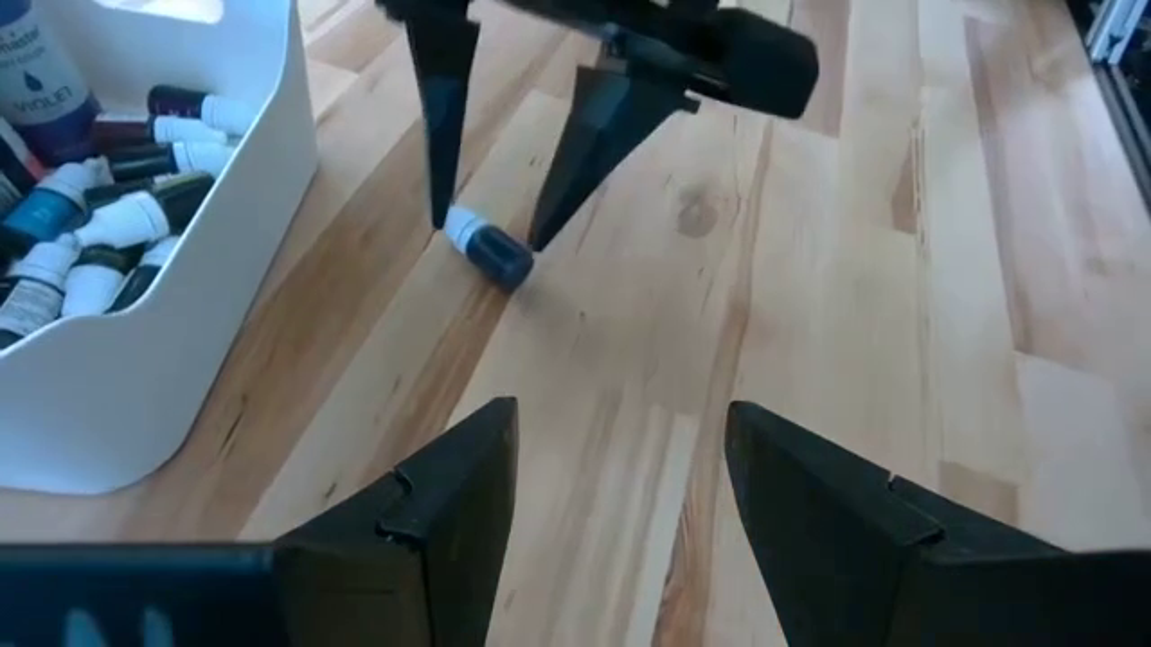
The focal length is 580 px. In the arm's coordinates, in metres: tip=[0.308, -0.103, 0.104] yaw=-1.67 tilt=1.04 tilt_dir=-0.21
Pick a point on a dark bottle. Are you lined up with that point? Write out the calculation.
Dark bottle: at (33, 281)
Spot straight below the gripper: (555, 581)
Gap right in the image ~ -0.191 m
Gap up in the image ~ 0.088 m
Image right, in the arm's axes = (cos(yaw), sin(yaw)) = (cos(-1.67), sin(-1.67)) = (-0.099, -0.995)
Image up, in the arm's axes = (-sin(yaw), cos(yaw)) = (0.995, -0.099)
Move = gap right * image right + gap up * image up = -0.191 * (-0.099, -0.995) + 0.088 * (0.995, -0.099) = (0.106, 0.181) m
Target = tip + move = (0.308, -0.103) + (0.106, 0.181) = (0.414, 0.078) m
Length of the move = sqrt(0.106**2 + 0.181**2) = 0.210 m
Lined up (within 0.02 m)? 0.210 >= 0.02, so no
